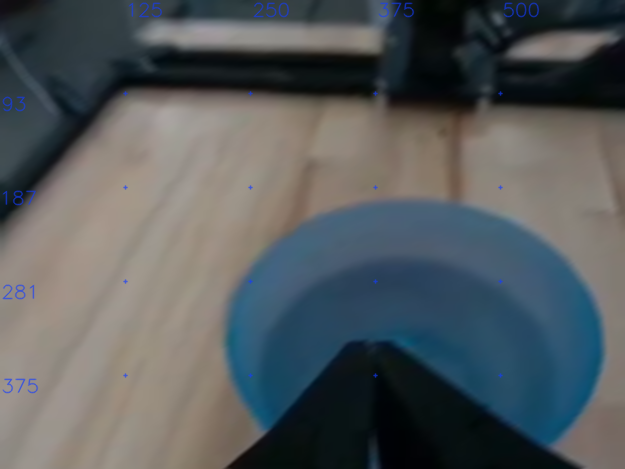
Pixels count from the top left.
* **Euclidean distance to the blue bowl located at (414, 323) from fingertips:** 22.9 centimeters
